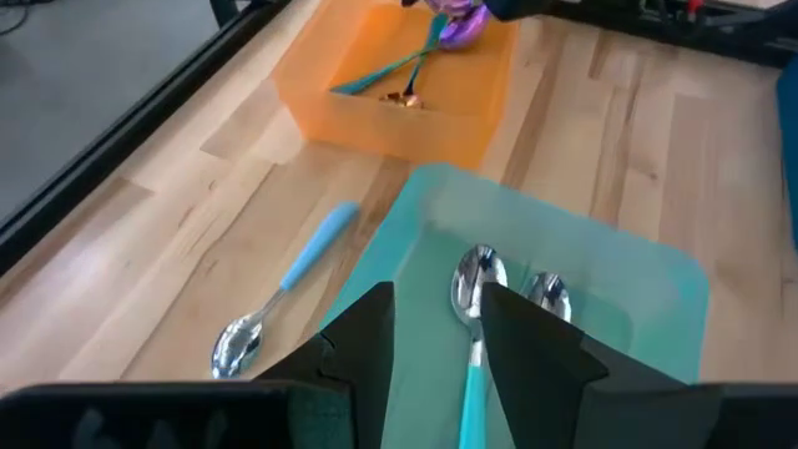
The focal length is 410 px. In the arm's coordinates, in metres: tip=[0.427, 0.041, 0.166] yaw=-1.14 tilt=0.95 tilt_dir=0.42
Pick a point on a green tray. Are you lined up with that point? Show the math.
Green tray: at (648, 281)
Where the gripper would land if lowered vertically: (416, 414)
Offset right in the image ≈ 0.149 m
Offset up in the image ≈ 0.070 m
Image right, in the arm's axes = (cos(yaw), sin(yaw)) = (cos(-1.14), sin(-1.14)) = (0.418, -0.909)
Image up, in the arm's axes = (-sin(yaw), cos(yaw)) = (0.909, 0.418)
Move = offset right × image right + offset up × image up = 0.149 × (0.418, -0.909) + 0.070 × (0.909, 0.418) = (0.126, -0.106) m
Goal = tip + move = (0.427, 0.041) + (0.126, -0.106) = (0.553, -0.065) m
Length of the move = √(0.126² + (-0.106)²) = 0.165 m
Lined up (within 0.02 m)? 0.165 ≥ 0.02, so no
